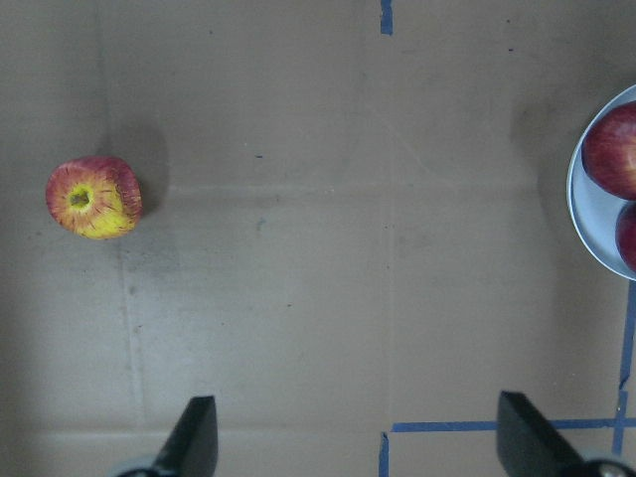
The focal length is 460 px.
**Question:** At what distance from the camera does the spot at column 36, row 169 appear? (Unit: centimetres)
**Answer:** Its depth is about 41.9 centimetres.

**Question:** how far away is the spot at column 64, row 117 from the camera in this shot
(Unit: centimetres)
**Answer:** Approximately 41.1 centimetres.

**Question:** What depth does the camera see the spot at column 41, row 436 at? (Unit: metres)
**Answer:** 0.461 metres, roughly.

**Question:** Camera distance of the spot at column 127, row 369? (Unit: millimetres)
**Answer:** The spot at column 127, row 369 sits about 450 millimetres away.

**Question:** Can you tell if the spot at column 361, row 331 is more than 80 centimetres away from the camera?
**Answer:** no

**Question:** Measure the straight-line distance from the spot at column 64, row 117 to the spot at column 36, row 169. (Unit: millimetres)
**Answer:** Somewhere around 54 millimetres.

